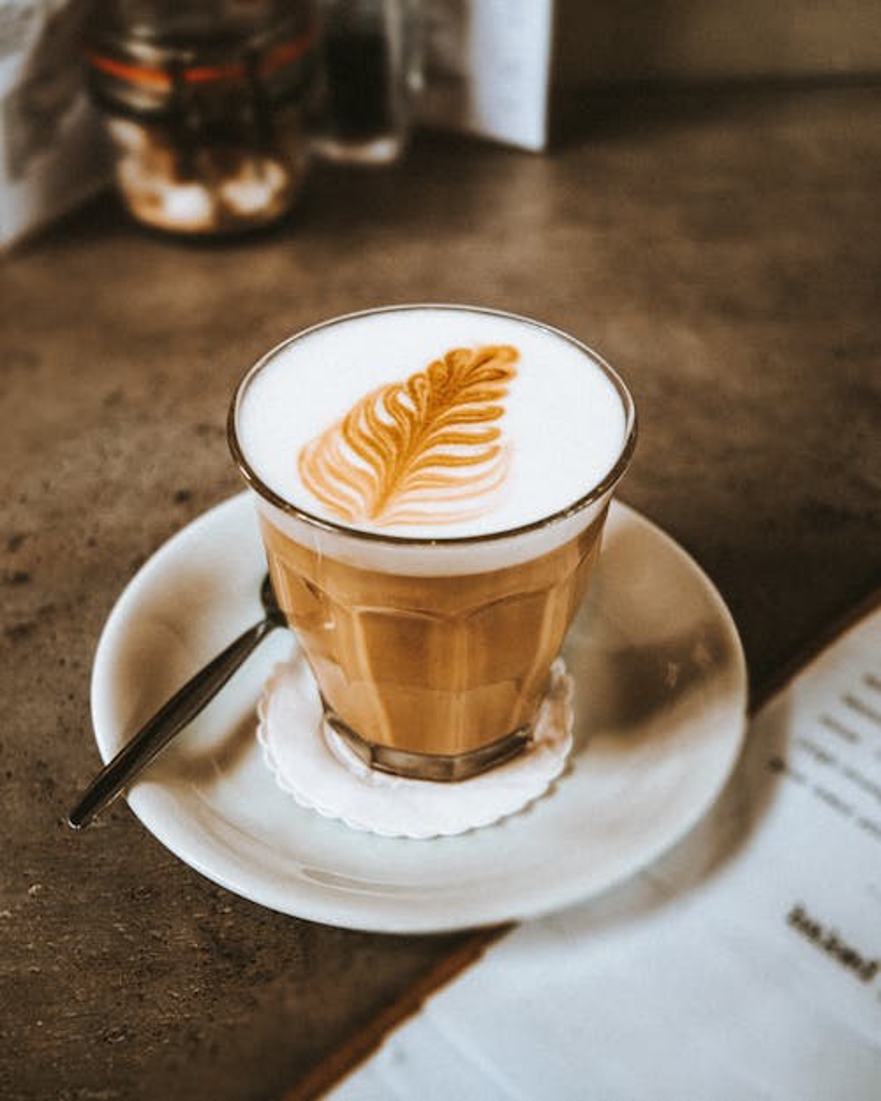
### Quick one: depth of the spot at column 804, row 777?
16.3 inches

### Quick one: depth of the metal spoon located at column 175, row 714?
15.9 inches

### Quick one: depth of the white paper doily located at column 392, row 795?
16.0 inches

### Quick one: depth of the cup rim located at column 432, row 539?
14.3 inches

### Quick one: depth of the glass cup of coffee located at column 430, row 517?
15.0 inches

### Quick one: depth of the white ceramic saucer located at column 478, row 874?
14.9 inches

